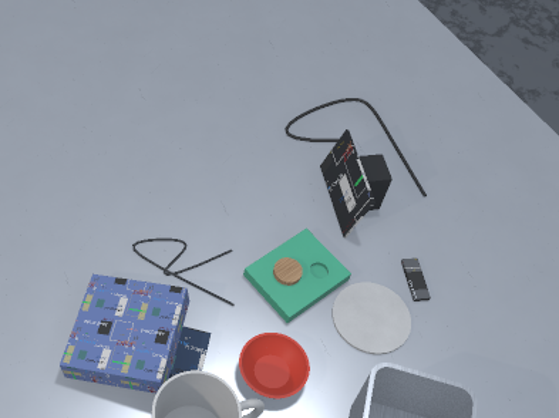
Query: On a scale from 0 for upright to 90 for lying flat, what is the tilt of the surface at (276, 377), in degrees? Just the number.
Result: 90
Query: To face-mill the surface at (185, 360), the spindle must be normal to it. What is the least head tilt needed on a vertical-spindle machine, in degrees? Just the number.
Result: 0
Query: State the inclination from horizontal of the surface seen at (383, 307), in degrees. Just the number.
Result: 0
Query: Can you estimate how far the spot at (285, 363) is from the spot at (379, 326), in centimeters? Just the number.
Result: 13
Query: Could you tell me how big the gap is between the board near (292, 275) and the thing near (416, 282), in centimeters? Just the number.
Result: 8
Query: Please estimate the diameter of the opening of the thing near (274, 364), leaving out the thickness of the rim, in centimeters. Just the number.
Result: 8
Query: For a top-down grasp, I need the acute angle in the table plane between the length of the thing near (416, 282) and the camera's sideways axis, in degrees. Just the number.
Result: 79
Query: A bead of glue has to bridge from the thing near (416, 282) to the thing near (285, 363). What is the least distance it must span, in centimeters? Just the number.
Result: 17
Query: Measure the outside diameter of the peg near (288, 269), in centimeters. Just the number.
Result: 4
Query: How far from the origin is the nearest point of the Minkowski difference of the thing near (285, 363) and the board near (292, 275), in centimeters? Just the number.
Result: 3
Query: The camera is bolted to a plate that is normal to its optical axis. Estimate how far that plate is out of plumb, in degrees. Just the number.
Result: 53
